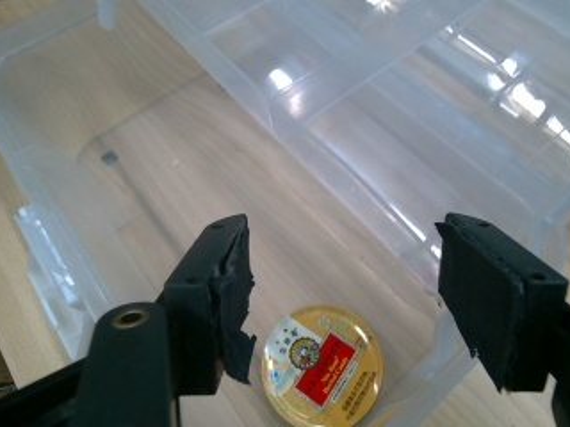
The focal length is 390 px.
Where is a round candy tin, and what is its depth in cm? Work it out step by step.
Position in the image: (323, 367)
Edge pixels: (262, 366), (382, 366)
Apparent span = 382 - 262 = 120 px
Physical span ≈ 6.7 cm
Depth = focal length · physical span / apparent span = 390 · 6.7 / 120 = 21.8 cm
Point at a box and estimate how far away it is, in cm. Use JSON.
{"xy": [492, 111], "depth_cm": 32.9}
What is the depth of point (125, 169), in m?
0.319
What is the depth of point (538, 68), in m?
0.347
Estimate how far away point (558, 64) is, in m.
0.348
